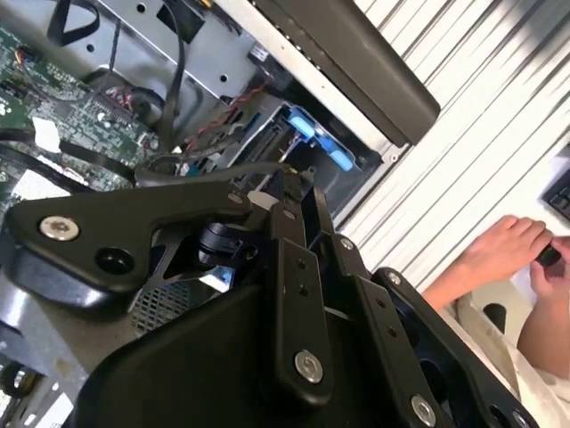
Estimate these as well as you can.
further back: the surface at 96,298 or the surface at 516,177 = the surface at 516,177
further back: the surface at 298,190 or the surface at 415,119 = the surface at 415,119
viewer distance to the surface at 119,240 = 2.9 in
direct distance the surface at 96,298–the surface at 516,177 = 20.2 in
